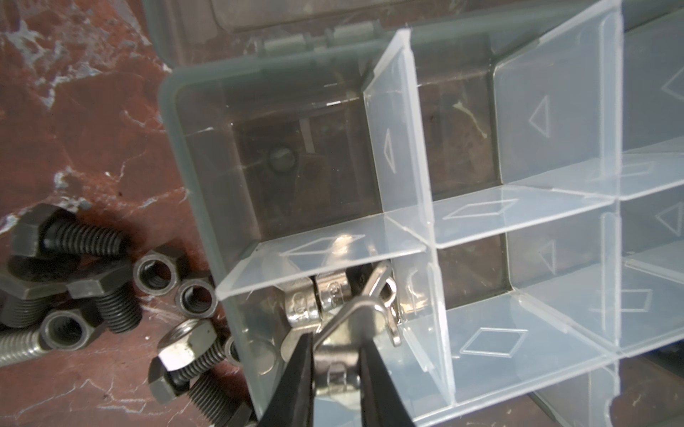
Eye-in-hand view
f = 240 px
> Along the approach axis only, how far from the fingertips to the silver nut located at (188, 340)?
about 0.015 metres
> Does the silver nut located at (188, 340) lie left or right of the jaws?
left
